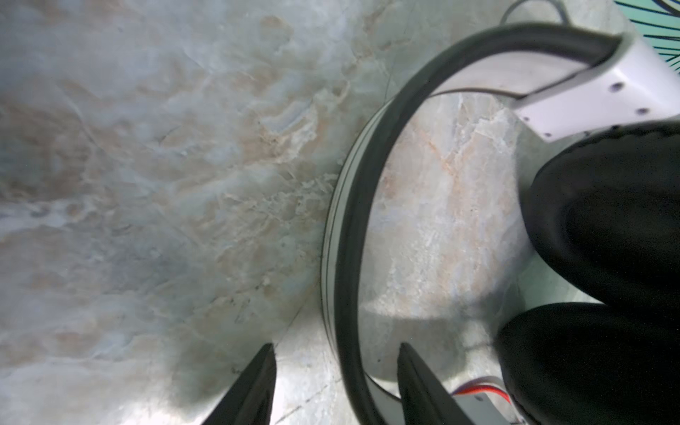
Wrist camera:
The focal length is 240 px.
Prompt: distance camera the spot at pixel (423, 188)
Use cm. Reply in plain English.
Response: The estimated depth of the spot at pixel (423, 188) from the camera is 12.2cm.

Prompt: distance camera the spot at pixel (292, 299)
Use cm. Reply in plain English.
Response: The estimated depth of the spot at pixel (292, 299) from the camera is 9.9cm.

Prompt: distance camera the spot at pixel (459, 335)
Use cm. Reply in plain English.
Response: The estimated depth of the spot at pixel (459, 335) from the camera is 14.0cm.

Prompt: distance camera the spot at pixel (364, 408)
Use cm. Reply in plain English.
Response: The estimated depth of the spot at pixel (364, 408) from the camera is 7.3cm.

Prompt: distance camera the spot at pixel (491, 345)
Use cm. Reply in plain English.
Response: The estimated depth of the spot at pixel (491, 345) from the camera is 15.2cm.

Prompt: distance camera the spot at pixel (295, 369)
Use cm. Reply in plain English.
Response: The estimated depth of the spot at pixel (295, 369) from the camera is 10.2cm.

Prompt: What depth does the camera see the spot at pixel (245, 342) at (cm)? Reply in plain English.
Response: The spot at pixel (245, 342) lies at roughly 9.3cm from the camera.

